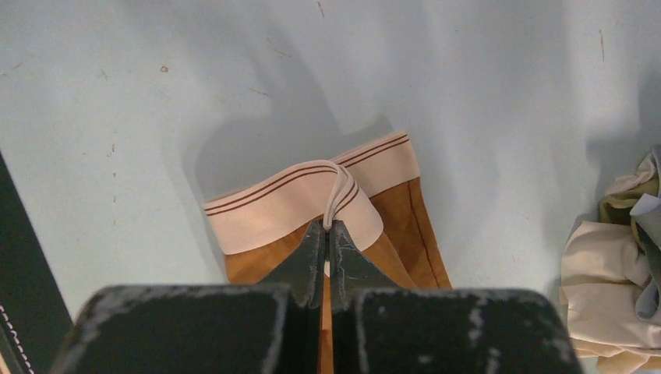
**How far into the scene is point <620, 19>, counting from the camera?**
~11 inches.

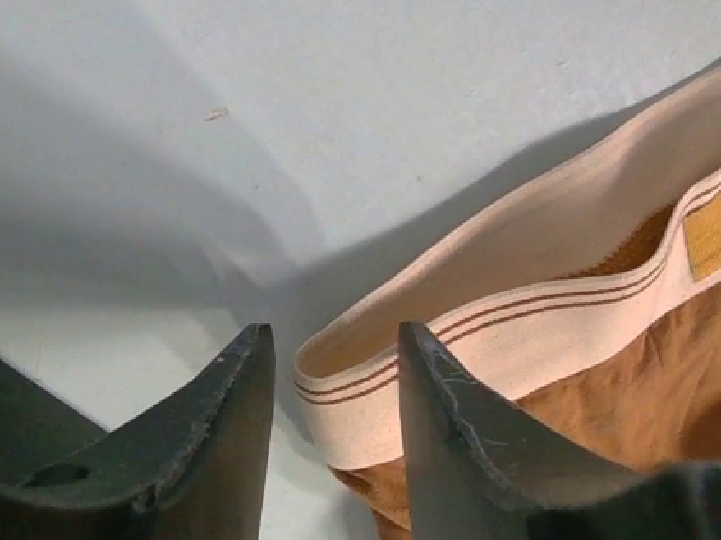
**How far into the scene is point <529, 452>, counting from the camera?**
~3 inches.

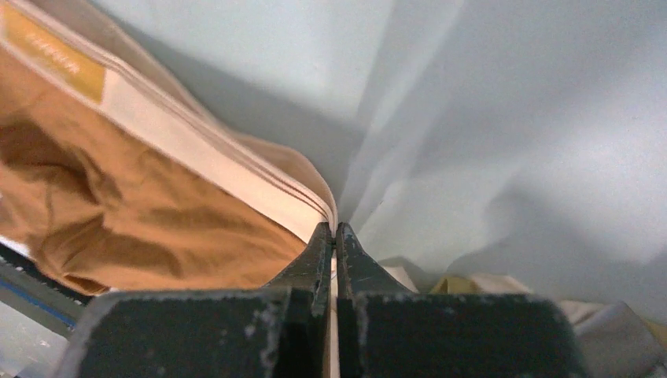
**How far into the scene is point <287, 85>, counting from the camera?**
~6 inches.

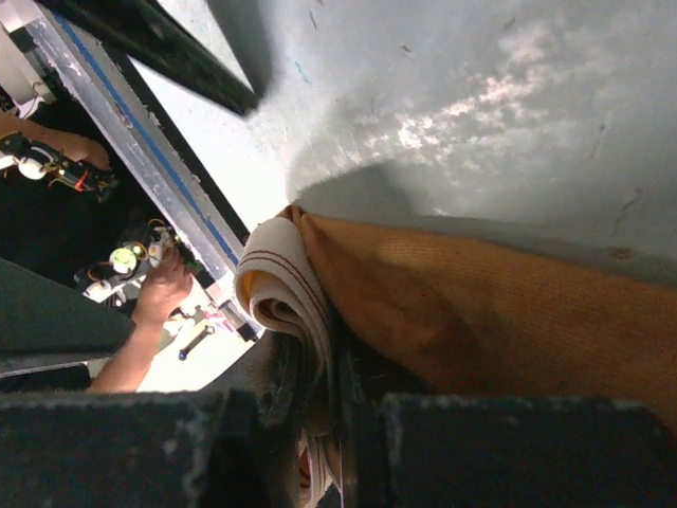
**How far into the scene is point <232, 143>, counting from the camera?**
~6 inches.

